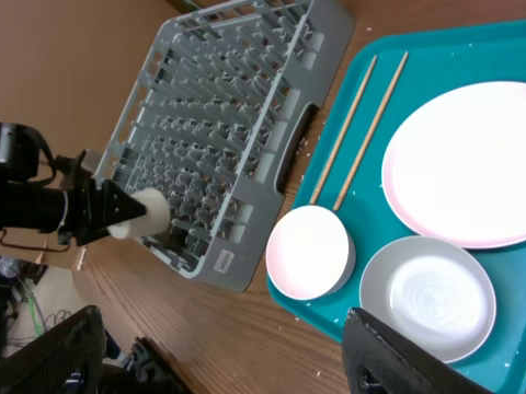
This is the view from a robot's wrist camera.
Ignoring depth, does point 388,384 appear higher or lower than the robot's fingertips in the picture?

lower

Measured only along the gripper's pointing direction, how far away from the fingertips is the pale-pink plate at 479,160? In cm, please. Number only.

29.4

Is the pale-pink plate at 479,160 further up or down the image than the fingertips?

up

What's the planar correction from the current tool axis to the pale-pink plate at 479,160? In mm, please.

right by 278, down by 53

